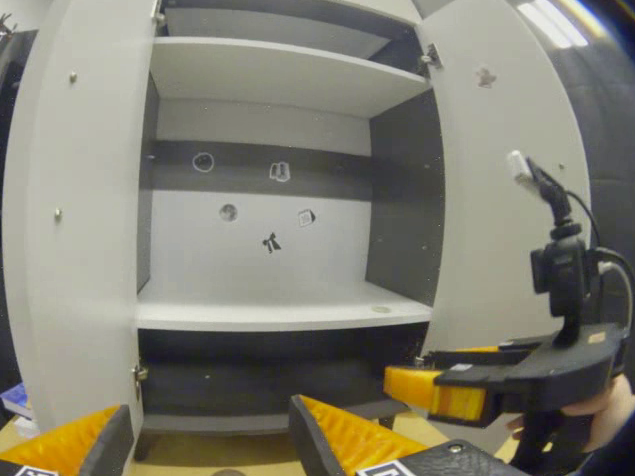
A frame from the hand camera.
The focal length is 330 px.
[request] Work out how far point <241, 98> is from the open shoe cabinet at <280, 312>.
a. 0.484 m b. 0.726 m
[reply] a.
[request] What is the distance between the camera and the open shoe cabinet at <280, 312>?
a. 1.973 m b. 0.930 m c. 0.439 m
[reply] c.
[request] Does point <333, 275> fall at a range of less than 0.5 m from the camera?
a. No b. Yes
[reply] a.
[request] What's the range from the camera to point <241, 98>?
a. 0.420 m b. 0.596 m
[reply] b.
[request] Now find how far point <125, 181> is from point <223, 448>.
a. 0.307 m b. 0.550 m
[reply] b.
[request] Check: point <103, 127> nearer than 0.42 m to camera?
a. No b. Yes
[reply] b.
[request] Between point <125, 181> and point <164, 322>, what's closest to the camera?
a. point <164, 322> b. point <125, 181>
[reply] b.
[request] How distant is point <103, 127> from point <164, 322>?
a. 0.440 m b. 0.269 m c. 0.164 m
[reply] b.
